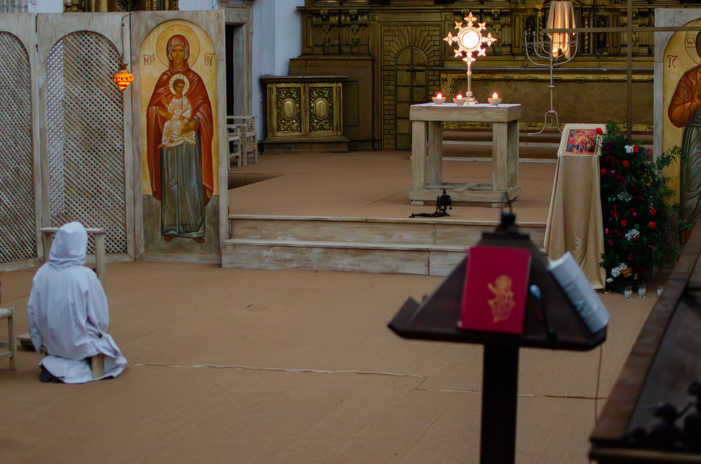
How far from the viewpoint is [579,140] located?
864 cm

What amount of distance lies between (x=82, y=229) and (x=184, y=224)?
3.81 metres

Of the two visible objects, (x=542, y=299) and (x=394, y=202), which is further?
(x=394, y=202)

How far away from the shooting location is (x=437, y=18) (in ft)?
54.8

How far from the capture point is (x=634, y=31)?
8456 millimetres

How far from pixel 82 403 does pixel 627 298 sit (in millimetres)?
4586

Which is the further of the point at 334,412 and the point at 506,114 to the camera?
the point at 506,114

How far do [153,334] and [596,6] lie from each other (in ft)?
37.3

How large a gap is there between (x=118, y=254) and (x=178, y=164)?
1.12 m

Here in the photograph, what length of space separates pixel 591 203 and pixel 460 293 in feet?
20.2

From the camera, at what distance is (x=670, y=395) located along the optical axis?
2.85m

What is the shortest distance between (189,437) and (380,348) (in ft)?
6.45

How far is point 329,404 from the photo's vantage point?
18.9ft

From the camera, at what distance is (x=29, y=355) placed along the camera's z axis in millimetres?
6955

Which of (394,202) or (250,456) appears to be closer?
(250,456)

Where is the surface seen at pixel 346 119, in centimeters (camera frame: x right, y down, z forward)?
(-6, -186, 1713)

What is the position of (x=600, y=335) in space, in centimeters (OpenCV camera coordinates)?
(64, 26, 262)

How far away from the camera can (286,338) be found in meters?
7.24

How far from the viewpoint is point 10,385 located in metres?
6.21

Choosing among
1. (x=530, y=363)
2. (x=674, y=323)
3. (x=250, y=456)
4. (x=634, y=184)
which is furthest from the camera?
(x=634, y=184)

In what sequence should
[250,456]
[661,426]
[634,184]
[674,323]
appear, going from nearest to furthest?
[661,426], [674,323], [250,456], [634,184]

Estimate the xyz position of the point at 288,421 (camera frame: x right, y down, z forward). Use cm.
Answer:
(-33, 100, 548)

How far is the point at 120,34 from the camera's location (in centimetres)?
980
